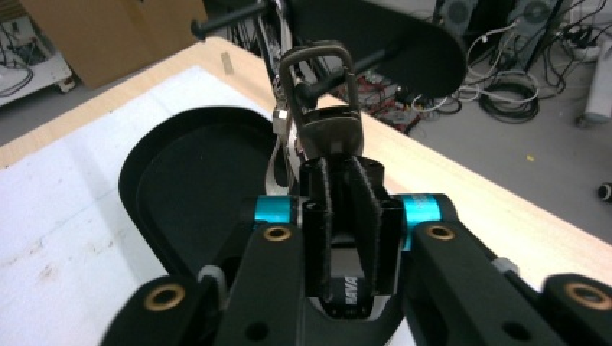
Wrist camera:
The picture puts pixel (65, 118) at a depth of 17.3 inches.
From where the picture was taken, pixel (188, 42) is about 67.5 inches away.
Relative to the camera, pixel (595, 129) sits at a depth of 43.5 inches.
